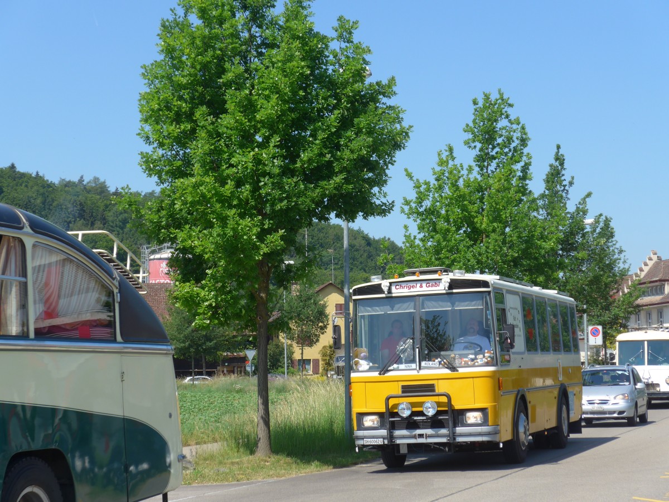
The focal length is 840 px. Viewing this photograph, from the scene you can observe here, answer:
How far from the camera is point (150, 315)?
8.70 m

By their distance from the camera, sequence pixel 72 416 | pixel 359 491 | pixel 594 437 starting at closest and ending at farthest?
pixel 72 416, pixel 359 491, pixel 594 437

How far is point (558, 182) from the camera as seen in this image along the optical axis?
37.9 metres

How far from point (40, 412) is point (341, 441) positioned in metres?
11.7

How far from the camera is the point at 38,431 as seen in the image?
6703mm

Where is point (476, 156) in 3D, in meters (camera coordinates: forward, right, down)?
(29.50, 4.99, -3.33)

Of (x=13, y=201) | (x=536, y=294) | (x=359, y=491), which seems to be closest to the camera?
(x=359, y=491)

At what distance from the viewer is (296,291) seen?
2458cm

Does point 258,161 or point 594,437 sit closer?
point 258,161

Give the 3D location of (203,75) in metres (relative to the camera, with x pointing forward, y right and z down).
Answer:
(16.12, -2.53, -3.38)

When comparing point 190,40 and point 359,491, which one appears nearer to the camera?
point 359,491

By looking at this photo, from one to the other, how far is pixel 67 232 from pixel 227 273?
7.22 meters

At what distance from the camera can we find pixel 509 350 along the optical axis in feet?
46.7

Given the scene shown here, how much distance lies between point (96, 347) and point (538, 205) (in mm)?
25721

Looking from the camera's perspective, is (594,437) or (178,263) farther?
(594,437)

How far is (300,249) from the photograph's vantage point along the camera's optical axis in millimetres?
16781

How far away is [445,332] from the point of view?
13.8 m

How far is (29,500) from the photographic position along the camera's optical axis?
262 inches

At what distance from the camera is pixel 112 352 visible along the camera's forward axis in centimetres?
787

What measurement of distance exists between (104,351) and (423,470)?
811 cm

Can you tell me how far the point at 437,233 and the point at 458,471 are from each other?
50.0 ft

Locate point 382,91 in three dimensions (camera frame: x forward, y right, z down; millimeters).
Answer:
(16703, 950, -3172)

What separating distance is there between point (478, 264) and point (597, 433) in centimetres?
755
